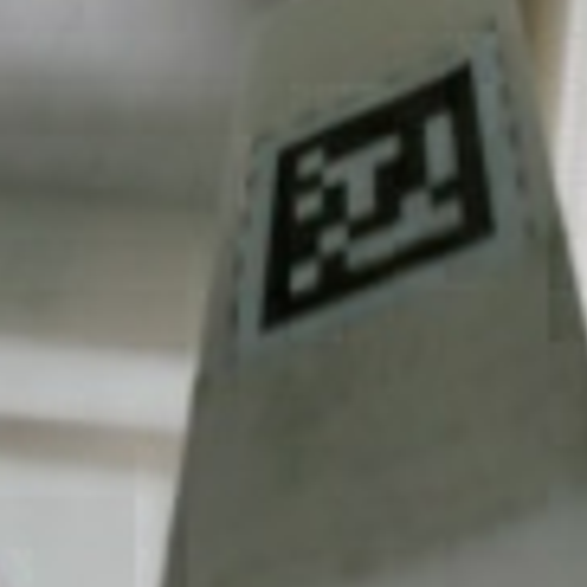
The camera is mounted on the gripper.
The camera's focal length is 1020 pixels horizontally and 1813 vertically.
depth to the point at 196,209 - 15.9cm
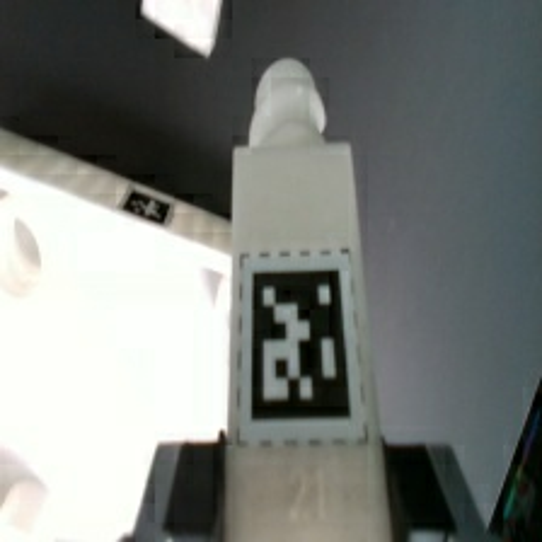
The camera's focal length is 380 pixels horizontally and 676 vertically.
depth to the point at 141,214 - 18.4cm
